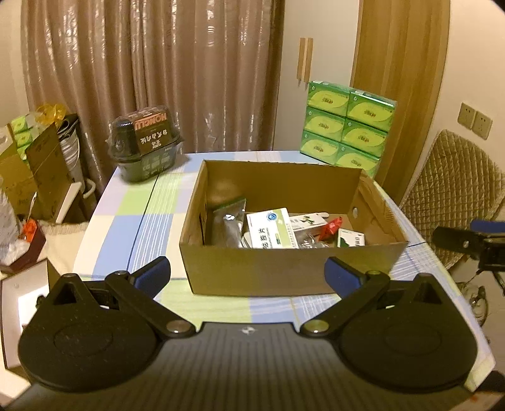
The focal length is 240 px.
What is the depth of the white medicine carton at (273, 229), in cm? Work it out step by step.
Actual size ≈ 6.9 cm
Opposite edges: (250, 234), (291, 227)
Apparent size = √((291 - 250)² + (234 - 227)²) = 42 px
Distance = focal length × actual size / apparent size = 240 × 6.9 / 42 = 39.4 cm
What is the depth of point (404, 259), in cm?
41.5
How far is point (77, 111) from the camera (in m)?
1.153
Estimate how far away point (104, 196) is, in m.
0.528
